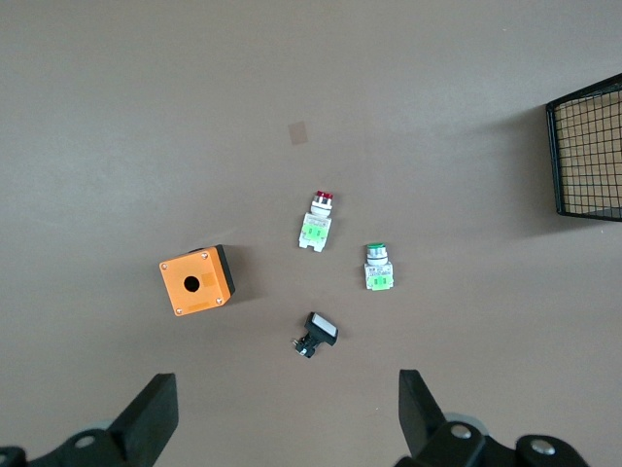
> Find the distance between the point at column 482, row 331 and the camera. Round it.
56 cm.
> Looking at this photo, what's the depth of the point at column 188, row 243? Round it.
Looks like 56 cm.
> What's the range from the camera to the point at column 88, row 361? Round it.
It's 59 cm away.
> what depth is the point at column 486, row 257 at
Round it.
I'd say 54 cm.
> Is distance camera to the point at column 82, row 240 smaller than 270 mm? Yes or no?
no
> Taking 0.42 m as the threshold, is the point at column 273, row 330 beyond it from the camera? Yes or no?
yes
